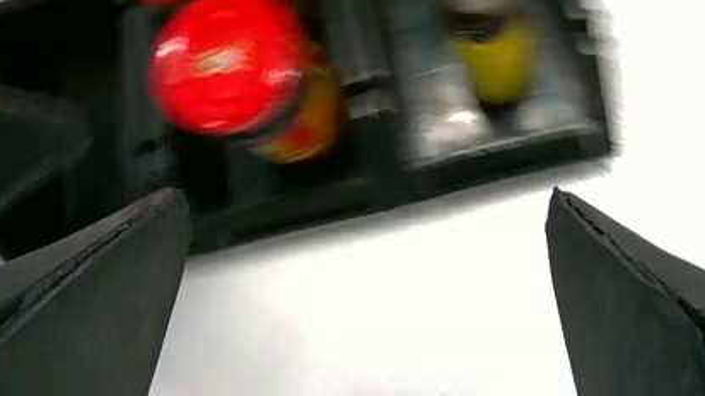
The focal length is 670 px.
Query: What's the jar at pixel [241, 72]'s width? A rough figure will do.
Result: About 7 cm across.
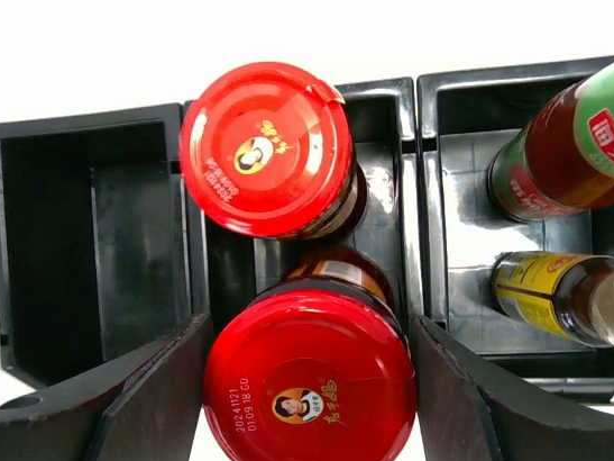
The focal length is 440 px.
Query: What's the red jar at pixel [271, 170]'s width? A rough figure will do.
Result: About 7 cm across.
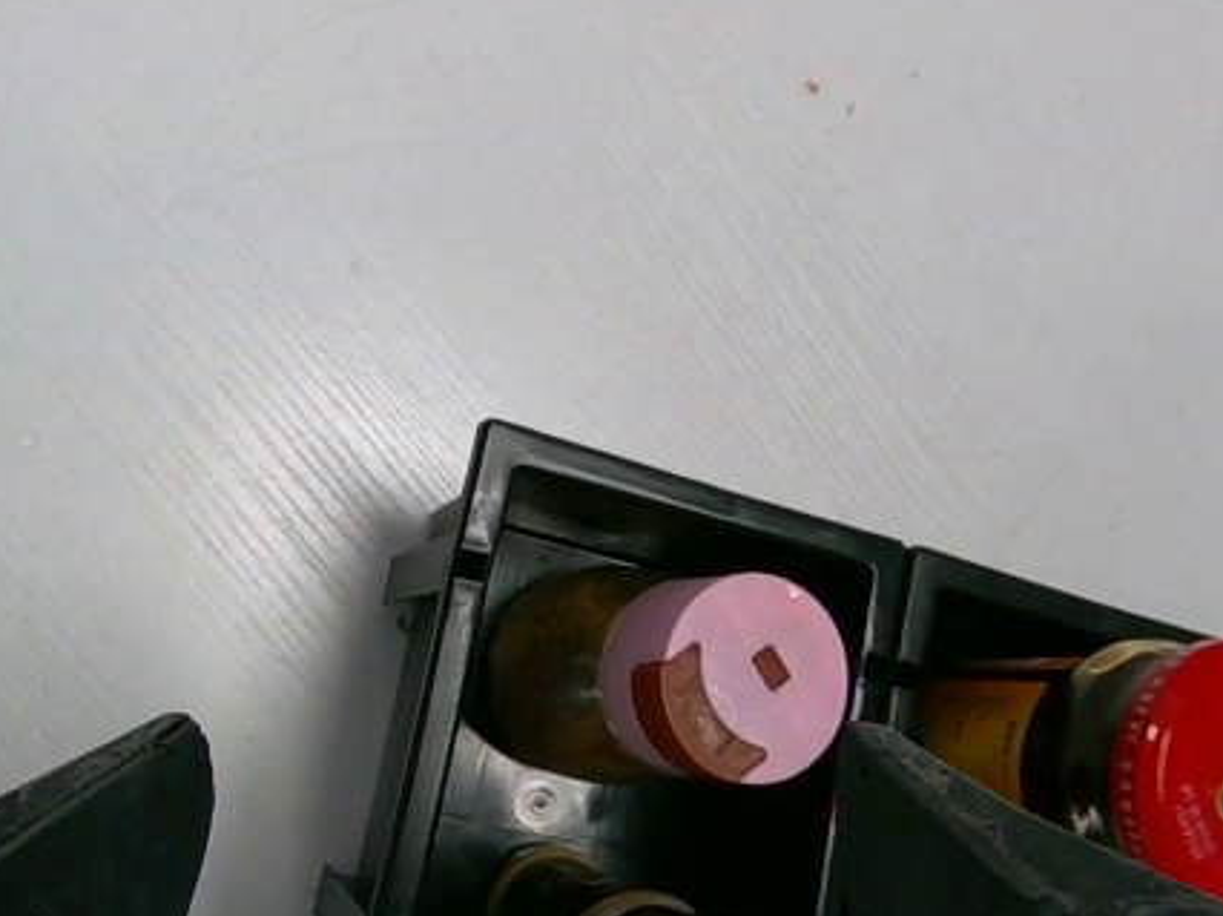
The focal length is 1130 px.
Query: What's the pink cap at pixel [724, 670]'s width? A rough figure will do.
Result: About 6 cm across.
